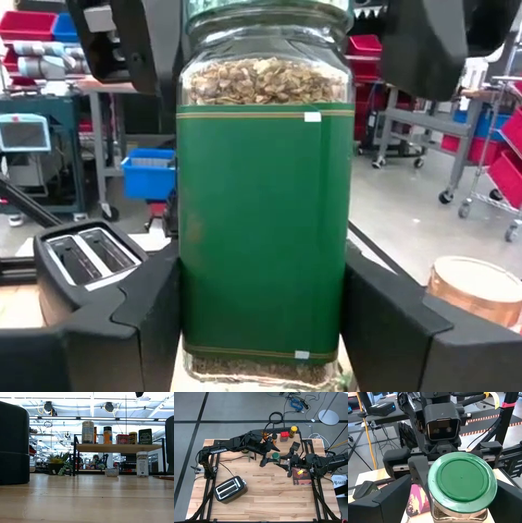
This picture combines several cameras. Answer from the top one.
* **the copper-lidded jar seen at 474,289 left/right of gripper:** Right.
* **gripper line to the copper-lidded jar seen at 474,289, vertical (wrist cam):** 92 mm down.
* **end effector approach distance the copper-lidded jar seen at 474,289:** 114 mm.
